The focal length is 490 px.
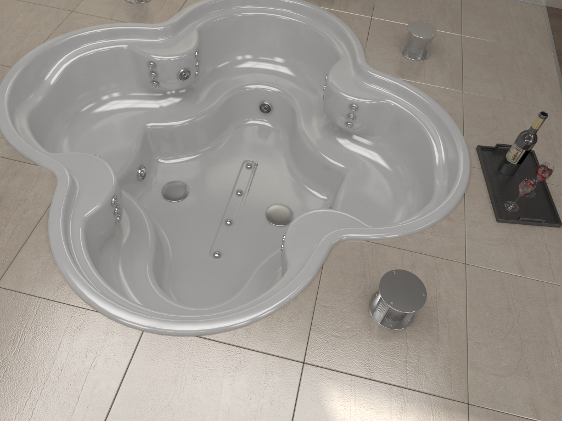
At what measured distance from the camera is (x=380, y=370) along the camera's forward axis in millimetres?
1480

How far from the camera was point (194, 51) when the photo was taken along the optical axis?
2.47 metres

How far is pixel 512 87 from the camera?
94.7 inches

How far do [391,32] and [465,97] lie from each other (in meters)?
0.58

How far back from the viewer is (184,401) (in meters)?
1.38

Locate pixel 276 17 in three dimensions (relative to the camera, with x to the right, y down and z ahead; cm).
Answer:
(-3, -108, 273)

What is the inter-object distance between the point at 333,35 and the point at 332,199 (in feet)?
2.91

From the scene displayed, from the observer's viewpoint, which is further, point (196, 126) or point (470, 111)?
point (196, 126)

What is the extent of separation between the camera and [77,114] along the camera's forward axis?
2.52 meters

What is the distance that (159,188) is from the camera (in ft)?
8.69

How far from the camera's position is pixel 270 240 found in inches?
98.5

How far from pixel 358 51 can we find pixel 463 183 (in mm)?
916

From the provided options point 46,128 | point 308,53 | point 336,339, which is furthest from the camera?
point 308,53

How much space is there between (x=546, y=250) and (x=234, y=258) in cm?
136

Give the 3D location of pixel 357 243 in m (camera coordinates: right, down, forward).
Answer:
(0.28, 0.12, 1.76)

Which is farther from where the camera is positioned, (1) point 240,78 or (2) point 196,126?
(1) point 240,78

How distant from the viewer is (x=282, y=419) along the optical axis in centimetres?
137

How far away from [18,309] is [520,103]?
228 centimetres

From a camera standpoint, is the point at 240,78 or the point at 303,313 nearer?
the point at 303,313

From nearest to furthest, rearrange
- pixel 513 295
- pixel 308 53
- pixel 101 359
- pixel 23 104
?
pixel 101 359 < pixel 513 295 < pixel 23 104 < pixel 308 53

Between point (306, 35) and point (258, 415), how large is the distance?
208 cm

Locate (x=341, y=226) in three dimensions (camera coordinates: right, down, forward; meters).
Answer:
(0.23, 0.06, 1.86)

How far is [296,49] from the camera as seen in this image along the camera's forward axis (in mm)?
2835
